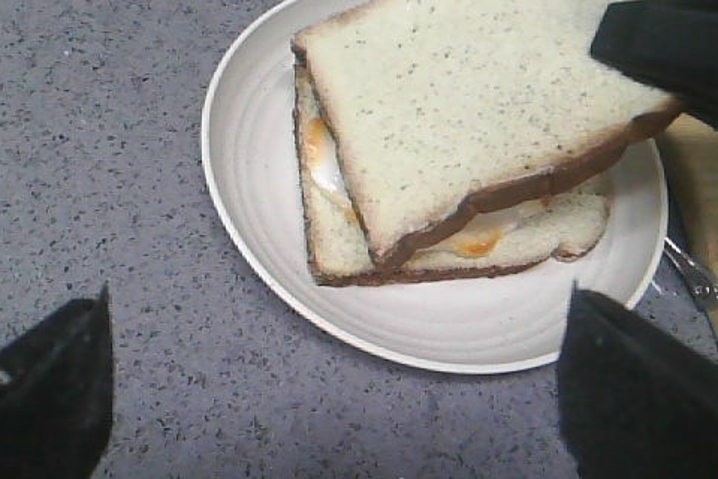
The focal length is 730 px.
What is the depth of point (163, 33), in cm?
35.5
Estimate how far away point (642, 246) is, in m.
0.306
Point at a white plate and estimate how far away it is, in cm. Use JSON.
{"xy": [479, 324], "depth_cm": 29.2}
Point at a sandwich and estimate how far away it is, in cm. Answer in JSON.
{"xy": [456, 92], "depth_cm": 26.9}
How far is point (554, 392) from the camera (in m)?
0.283
